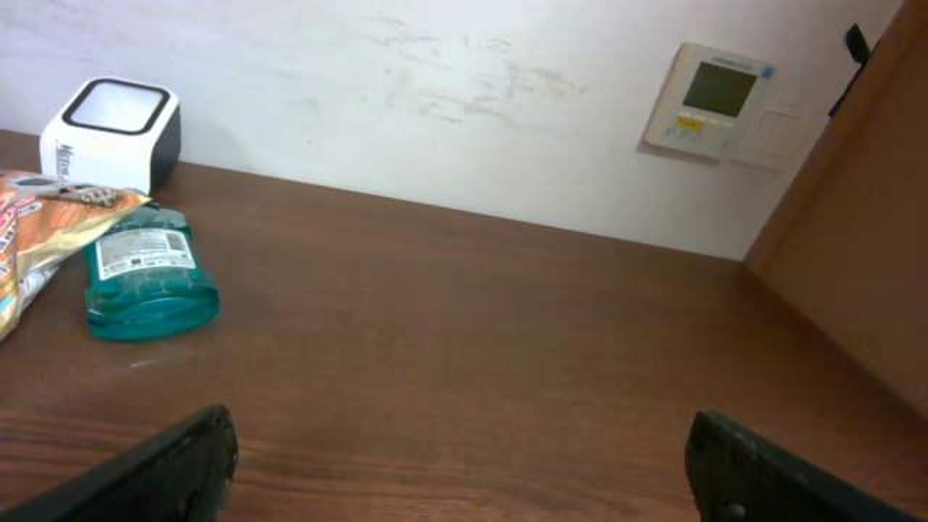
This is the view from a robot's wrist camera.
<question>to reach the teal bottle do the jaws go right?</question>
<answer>No</answer>
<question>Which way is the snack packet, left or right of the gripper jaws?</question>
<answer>Left</answer>
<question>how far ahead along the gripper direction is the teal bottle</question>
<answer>19.9 cm</answer>
